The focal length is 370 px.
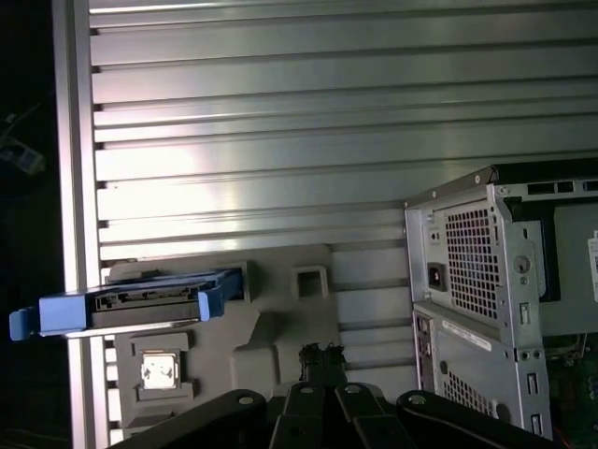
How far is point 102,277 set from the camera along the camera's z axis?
365mm

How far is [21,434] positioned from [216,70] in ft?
4.39

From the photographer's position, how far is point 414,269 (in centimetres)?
36.1

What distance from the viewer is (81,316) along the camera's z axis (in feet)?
0.68

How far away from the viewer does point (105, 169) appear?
1.210 ft

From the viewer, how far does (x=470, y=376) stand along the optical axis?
252 millimetres

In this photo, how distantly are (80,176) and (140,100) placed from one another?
9.7cm

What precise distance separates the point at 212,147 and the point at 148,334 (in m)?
0.19

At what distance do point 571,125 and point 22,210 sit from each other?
4.535 feet

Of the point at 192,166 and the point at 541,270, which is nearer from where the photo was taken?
the point at 541,270

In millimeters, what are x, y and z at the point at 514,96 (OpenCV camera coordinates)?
(225, -138, 382)

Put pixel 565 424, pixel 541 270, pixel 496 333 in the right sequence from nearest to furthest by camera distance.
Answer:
pixel 541 270 → pixel 496 333 → pixel 565 424

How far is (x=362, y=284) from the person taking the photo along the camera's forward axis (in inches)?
14.59

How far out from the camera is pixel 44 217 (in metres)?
1.15

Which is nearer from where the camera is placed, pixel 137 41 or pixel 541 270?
pixel 541 270

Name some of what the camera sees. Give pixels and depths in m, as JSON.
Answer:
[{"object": "ribbed aluminium counter", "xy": [281, 141], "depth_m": 0.374}]

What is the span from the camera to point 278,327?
1.184 feet

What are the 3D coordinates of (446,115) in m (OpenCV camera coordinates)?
(0.152, -0.117, 0.379)
